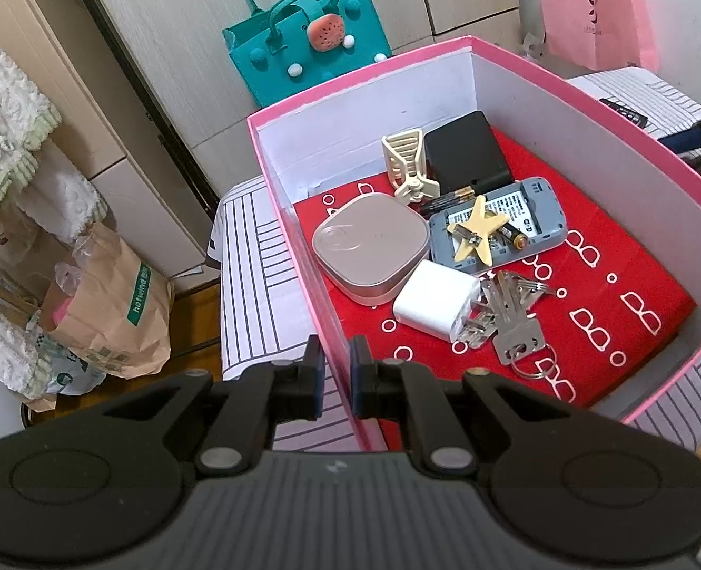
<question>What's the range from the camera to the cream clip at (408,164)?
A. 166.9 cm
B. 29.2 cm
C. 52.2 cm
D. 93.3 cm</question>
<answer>B. 29.2 cm</answer>
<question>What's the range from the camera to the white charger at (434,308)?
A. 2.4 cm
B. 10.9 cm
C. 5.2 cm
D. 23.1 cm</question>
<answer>D. 23.1 cm</answer>
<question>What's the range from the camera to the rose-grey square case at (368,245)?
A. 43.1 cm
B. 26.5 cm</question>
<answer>B. 26.5 cm</answer>
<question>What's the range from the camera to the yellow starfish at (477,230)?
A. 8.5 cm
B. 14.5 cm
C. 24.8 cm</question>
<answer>C. 24.8 cm</answer>
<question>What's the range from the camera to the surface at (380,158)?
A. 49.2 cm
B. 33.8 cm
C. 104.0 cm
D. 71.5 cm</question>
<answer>B. 33.8 cm</answer>
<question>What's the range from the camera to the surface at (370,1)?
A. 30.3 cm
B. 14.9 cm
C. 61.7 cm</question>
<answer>C. 61.7 cm</answer>
